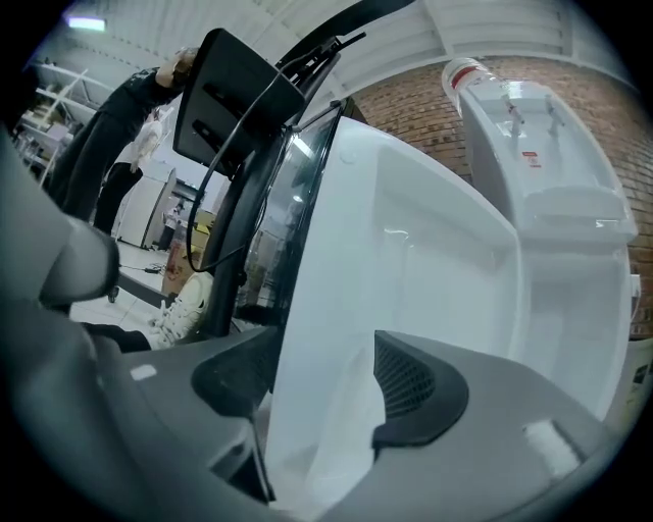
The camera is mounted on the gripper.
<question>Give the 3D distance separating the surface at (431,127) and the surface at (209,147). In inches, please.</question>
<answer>Close to 42.5 inches.</answer>
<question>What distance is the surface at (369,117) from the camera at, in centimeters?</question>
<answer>The depth is 96.6 centimeters.</answer>
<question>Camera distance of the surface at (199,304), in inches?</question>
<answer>Close to 9.8 inches.</answer>
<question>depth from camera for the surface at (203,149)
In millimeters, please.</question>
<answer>Roughly 351 millimeters from the viewpoint.</answer>
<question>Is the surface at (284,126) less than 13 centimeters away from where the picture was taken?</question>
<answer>Nope</answer>
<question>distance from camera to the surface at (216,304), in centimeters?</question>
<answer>The depth is 25.1 centimeters.</answer>
